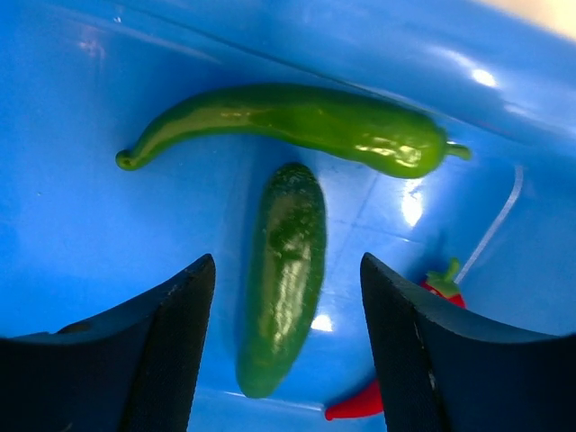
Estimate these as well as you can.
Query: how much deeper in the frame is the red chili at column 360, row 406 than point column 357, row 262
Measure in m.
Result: 0.055
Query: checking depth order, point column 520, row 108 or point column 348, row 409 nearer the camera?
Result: point column 520, row 108
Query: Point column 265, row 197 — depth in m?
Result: 0.179
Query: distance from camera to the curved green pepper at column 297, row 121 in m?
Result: 0.159
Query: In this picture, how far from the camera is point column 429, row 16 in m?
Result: 0.155
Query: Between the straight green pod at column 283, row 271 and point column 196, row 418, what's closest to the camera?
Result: straight green pod at column 283, row 271
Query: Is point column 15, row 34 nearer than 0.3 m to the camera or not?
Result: yes
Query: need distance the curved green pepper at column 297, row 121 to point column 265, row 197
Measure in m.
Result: 0.042
